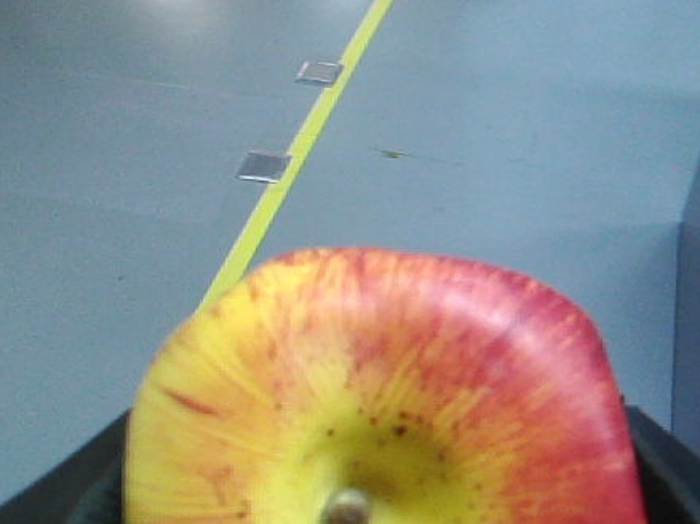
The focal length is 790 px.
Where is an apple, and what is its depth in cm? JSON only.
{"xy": [411, 384], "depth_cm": 10.0}
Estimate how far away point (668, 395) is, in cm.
148.7
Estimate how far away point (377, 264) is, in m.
0.106
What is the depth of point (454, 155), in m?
2.011
